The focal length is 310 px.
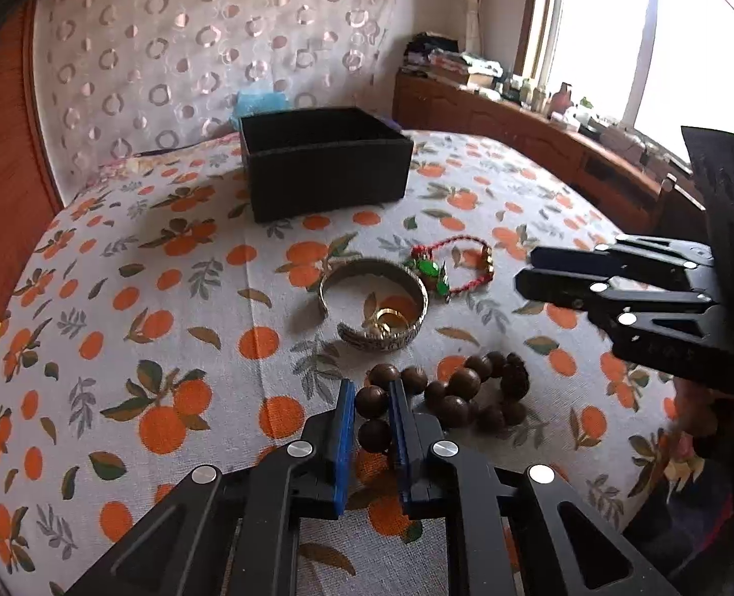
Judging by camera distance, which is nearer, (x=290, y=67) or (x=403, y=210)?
(x=403, y=210)

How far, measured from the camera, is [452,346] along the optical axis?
6.36 inches

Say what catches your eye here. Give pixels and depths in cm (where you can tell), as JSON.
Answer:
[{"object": "wooden bead bracelet", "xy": [449, 387]}, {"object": "black box", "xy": [324, 169], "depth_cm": 21.1}]

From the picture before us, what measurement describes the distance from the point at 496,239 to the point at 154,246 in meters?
0.273

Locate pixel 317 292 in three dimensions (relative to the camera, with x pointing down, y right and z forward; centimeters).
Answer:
(-0.3, -2.9, 18.0)

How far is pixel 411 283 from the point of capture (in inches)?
7.17

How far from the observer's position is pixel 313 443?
79 mm

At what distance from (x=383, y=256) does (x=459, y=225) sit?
0.083m

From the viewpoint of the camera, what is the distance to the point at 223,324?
15.7 centimetres

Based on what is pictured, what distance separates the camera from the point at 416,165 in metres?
0.325

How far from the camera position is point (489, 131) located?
4.536 ft

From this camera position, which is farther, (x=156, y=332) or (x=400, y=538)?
(x=156, y=332)

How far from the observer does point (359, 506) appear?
0.103 meters

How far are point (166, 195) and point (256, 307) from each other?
19.2 centimetres

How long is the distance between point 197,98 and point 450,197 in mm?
1974

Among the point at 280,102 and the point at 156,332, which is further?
the point at 280,102

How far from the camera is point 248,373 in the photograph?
0.458 ft

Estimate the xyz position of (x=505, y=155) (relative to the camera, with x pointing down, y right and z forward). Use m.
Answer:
(-0.223, 0.211, 0.413)
